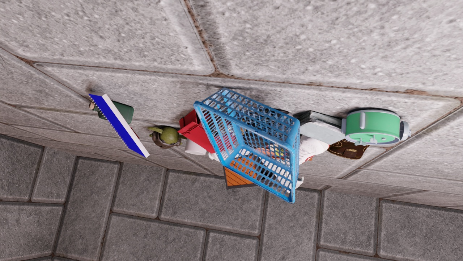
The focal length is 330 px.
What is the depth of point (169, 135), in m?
1.31
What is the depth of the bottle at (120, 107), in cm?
107.0
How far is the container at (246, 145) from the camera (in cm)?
86.0
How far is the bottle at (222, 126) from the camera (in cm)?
99.6
